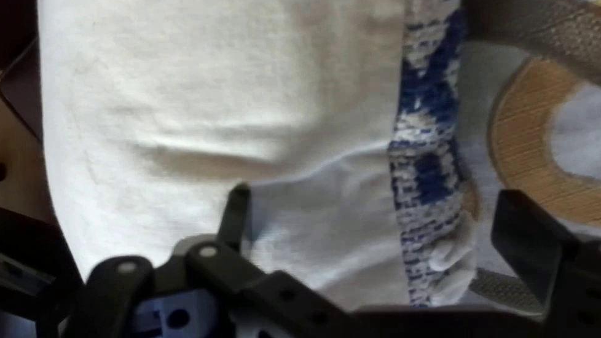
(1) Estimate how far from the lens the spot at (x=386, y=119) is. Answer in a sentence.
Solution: The spot at (x=386, y=119) sits about 5.9 in away.
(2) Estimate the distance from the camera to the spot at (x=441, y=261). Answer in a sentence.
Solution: It's 6.7 in away.
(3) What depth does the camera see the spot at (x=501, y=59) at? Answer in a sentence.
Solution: I'd estimate 6.9 in.
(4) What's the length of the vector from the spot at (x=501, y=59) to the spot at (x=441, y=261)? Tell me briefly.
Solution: Around 3.2 in, point to point.
